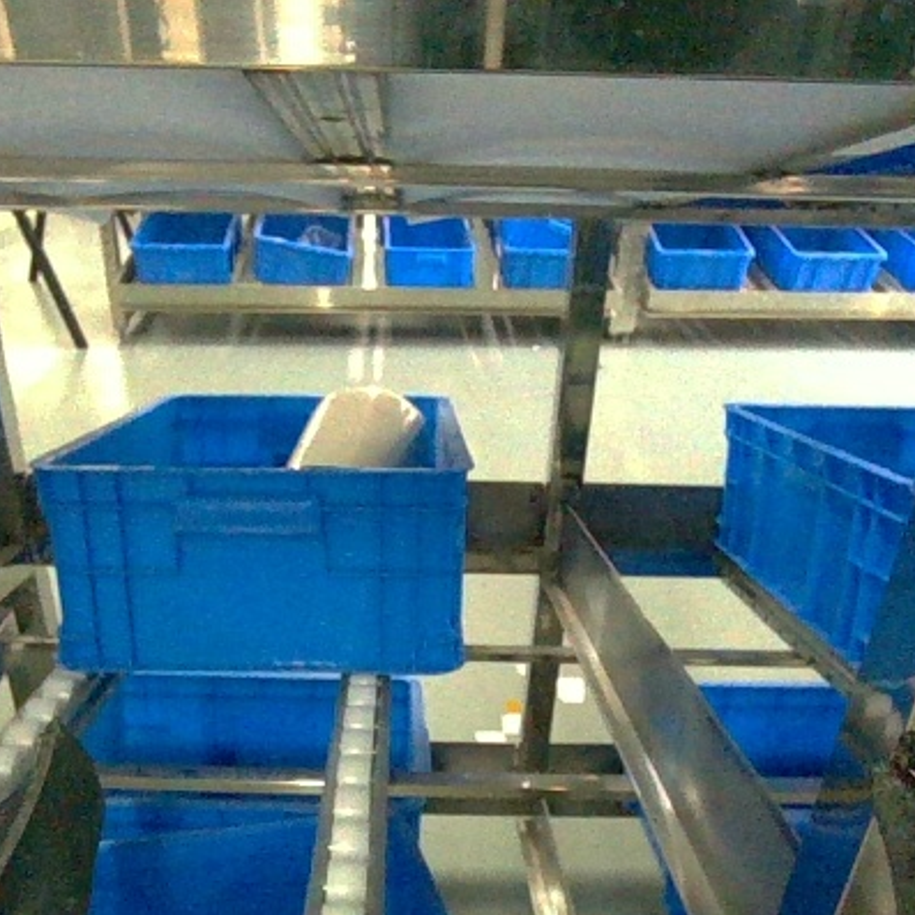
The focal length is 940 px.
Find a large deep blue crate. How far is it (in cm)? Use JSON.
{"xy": [203, 556], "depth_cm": 67.9}
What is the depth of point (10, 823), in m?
0.086
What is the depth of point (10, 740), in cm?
63.6
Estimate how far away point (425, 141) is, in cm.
40.8
